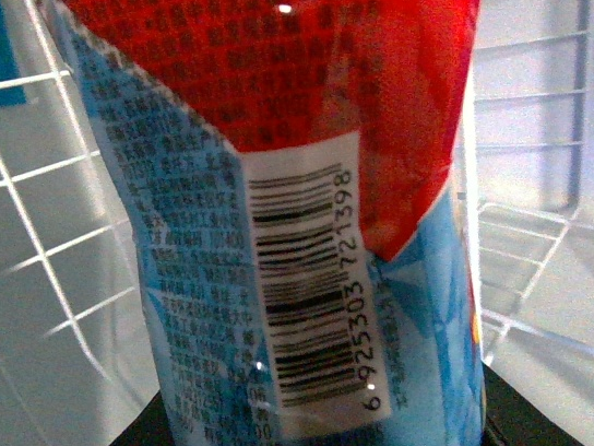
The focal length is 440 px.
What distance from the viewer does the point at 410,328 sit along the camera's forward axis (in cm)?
6.1

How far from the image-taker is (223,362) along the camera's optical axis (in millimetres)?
62

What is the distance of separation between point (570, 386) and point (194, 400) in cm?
23.5

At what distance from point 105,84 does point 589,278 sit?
0.334m

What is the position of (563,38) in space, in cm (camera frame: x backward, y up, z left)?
(-32.3, 13.6, -19.7)

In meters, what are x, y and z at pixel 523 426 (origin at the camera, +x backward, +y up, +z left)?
(-0.067, -0.031, -0.035)

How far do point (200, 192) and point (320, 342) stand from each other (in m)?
0.027

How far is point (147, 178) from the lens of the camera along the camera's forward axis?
0.210ft

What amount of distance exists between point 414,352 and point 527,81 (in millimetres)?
358

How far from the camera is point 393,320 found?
0.198ft

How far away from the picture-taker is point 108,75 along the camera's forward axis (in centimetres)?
6.2

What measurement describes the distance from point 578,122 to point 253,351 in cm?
36.8

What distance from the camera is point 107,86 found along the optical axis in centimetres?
6.2

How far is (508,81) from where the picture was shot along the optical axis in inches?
14.10

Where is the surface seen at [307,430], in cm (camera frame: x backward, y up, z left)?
(-5.9, -2.8, -0.1)

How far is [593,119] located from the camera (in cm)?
32.9

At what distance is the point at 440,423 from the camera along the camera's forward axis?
0.061 m

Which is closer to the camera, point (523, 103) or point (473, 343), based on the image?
point (473, 343)

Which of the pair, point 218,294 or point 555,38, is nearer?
point 218,294

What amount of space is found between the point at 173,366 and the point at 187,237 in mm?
21

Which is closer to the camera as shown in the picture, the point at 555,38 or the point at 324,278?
the point at 324,278
